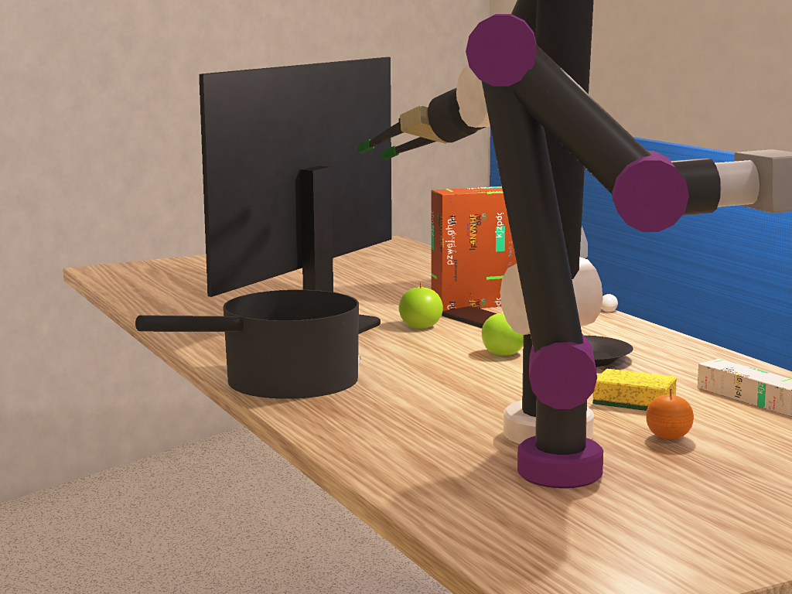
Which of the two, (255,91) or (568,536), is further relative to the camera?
(255,91)

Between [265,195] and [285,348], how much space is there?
332 mm

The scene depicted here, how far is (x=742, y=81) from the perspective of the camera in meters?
4.72

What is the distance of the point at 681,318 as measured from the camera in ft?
8.63

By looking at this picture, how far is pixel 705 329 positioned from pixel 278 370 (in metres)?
1.03

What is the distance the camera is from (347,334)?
6.288 ft

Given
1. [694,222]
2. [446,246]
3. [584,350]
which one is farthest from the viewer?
[694,222]

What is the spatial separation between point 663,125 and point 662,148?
2408 mm

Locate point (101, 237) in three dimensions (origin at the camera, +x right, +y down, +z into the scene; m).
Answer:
(-0.924, -0.188, 4.169)

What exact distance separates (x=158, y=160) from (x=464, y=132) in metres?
2.52

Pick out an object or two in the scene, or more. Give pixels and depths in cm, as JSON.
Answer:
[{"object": "monitor", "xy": [294, 171], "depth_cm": 216.4}, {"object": "sponge", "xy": [631, 388], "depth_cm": 183.0}]

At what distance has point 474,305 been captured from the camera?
95.01 inches

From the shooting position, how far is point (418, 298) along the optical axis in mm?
2243

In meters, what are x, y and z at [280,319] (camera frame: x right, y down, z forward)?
(-0.179, 0.034, 2.059)

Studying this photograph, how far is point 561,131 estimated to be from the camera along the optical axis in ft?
4.73

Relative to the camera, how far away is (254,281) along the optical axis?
2.10 metres

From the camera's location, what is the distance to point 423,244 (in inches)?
119.01

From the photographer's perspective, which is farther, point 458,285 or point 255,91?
point 458,285
